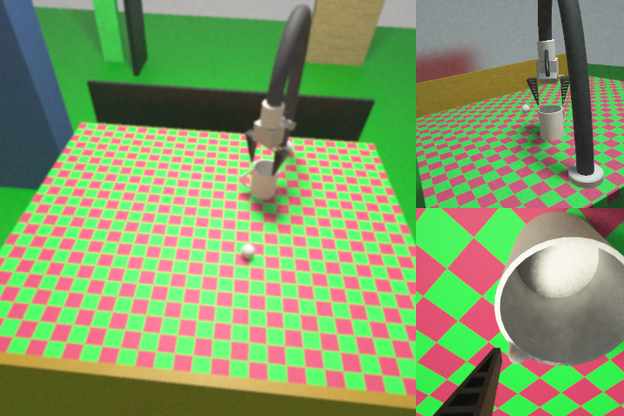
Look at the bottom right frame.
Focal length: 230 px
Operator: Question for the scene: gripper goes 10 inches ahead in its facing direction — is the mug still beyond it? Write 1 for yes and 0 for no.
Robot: 0
